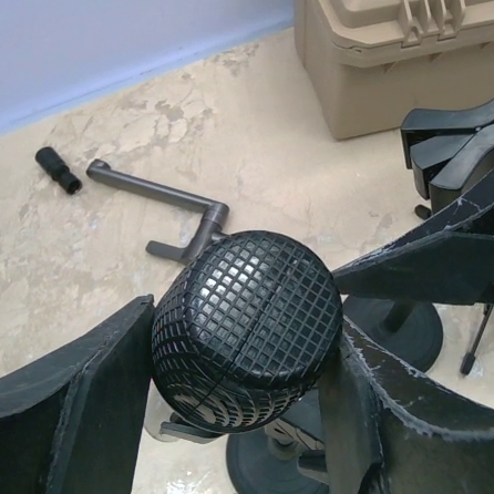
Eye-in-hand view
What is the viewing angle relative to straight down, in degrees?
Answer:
27 deg
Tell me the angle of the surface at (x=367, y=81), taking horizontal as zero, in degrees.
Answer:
86 deg
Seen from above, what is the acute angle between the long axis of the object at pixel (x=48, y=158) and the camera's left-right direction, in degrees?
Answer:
44 deg
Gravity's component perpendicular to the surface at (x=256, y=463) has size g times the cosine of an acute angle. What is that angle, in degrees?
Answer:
2 deg
